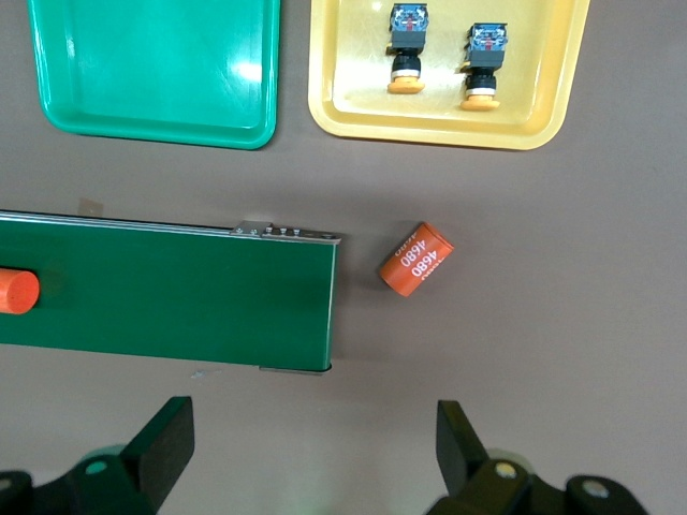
* **axial distance tip to the orange cylinder seen at column 425, row 247:** 30.3 centimetres
* **the tray seen at column 351, row 104 left or right of hand:** right
* **the tray seen at column 351, row 104 approach depth from fingertips:** 31.3 centimetres
* **hand lateral shift for the orange cylinder seen at column 425, row 247:** right 10.2 centimetres
